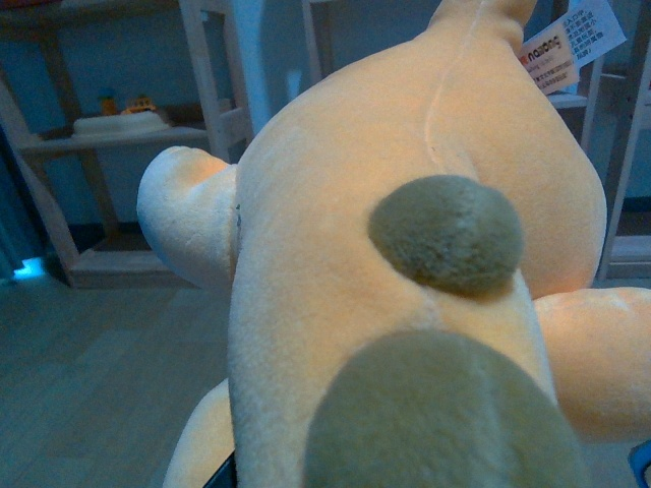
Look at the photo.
Tell me the distance from the viewpoint to the plush toy at (x=407, y=234). [centimeters] Digits only. -> 6.5
Can you tell me whether the surface at (x=540, y=211) or the surface at (x=498, y=272) is closer to the camera? -> surface at (x=498, y=272)
what is distance of the surface at (x=320, y=378) to the camera
[centimeters] Digits only. -> 6.4
Find the distance between the surface at (x=416, y=363) and the camera. [centimeters] Digits only. -> 6.0
